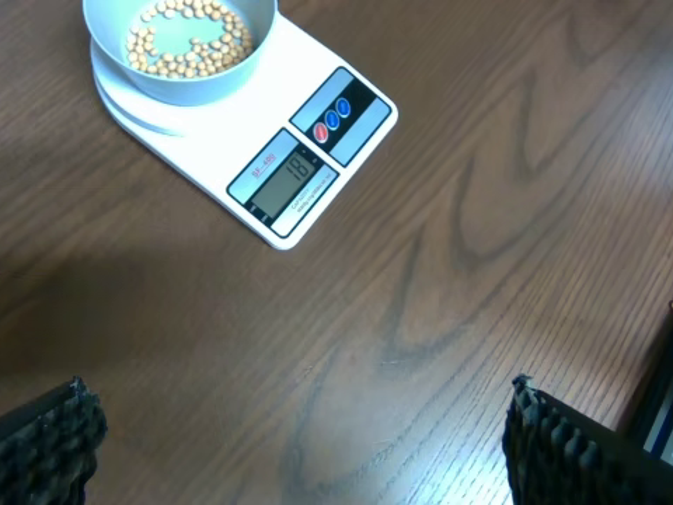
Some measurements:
(1) Point (145, 178) is how far from the camera (cm)? Just the number.
Solution: 33.0
(2) how much deeper in the frame is point (589, 126) than point (635, 386)
In cm, please. Just the number.
Solution: 6.0
(3) Which has the larger distance to the camera, point (662, 272) or point (310, 310)?
Solution: point (662, 272)
(4) From this vantage point, how far off is point (560, 372) (cm)? Just the number.
Solution: 34.8
